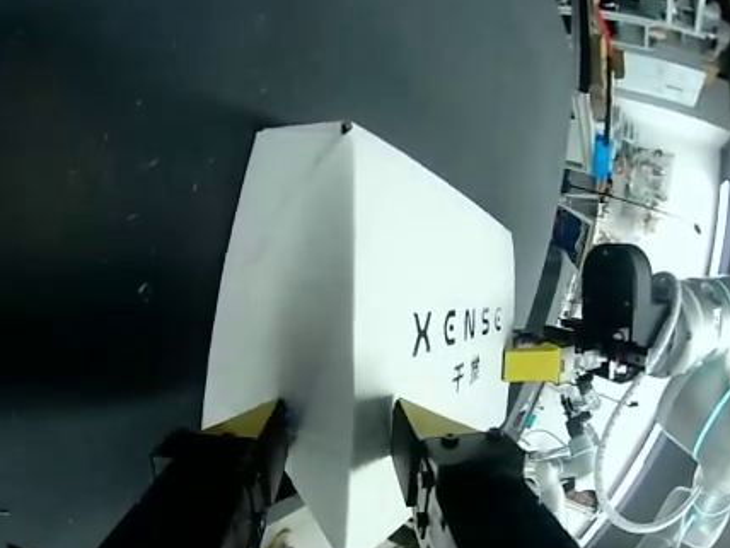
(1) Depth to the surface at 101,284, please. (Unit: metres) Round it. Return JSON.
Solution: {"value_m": 0.09}
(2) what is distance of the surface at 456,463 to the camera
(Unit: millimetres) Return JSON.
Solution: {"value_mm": 72}
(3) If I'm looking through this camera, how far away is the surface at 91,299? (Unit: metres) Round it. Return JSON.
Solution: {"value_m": 0.08}
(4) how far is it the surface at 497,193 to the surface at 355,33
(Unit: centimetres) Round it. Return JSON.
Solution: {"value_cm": 23}
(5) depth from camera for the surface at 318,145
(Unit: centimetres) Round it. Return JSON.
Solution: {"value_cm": 10}
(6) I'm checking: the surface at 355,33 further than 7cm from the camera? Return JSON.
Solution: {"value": true}
